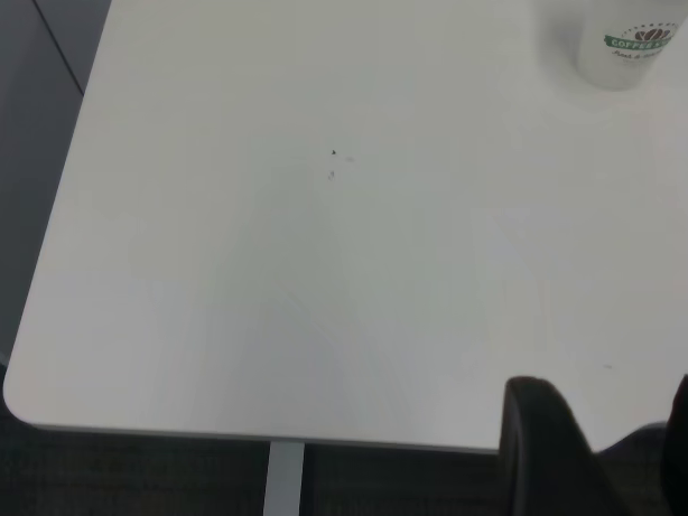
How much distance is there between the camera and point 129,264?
52.6 cm

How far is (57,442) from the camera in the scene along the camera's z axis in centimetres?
124.2

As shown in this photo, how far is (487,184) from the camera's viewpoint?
549mm

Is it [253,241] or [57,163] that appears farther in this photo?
[57,163]

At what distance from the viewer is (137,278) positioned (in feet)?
1.707

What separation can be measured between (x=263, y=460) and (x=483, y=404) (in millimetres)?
821

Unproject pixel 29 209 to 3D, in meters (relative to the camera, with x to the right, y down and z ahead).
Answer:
(-0.445, -0.068, 0.987)

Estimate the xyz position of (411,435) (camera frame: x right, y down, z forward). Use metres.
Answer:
(0.046, 0.121, 0.462)

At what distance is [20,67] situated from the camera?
0.919 metres

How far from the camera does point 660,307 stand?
1.636ft

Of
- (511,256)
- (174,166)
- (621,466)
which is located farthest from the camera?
(621,466)

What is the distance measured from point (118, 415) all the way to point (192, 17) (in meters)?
0.367

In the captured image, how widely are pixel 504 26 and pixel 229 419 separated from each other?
41.7cm

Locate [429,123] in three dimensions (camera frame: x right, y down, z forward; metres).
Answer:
(0.072, -0.113, 0.577)

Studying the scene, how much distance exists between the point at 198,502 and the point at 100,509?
0.554ft

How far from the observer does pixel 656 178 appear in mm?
547

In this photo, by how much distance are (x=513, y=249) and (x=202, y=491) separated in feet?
2.865

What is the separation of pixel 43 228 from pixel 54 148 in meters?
0.120

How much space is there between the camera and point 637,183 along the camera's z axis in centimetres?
54.6

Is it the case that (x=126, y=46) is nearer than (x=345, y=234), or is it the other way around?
(x=345, y=234)

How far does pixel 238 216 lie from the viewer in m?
0.542

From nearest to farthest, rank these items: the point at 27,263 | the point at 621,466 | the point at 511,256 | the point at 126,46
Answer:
the point at 511,256
the point at 126,46
the point at 27,263
the point at 621,466

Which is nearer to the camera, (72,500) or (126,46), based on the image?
(126,46)
